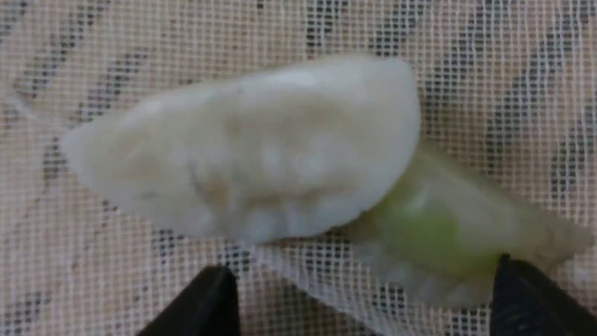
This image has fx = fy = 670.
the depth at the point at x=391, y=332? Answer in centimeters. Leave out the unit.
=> 12.9
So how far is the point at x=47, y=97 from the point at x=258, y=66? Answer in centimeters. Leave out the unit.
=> 4.4
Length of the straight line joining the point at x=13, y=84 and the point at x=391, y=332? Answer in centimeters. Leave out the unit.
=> 9.2
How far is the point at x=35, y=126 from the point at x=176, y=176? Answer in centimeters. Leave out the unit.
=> 3.8
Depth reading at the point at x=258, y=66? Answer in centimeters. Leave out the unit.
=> 13.8
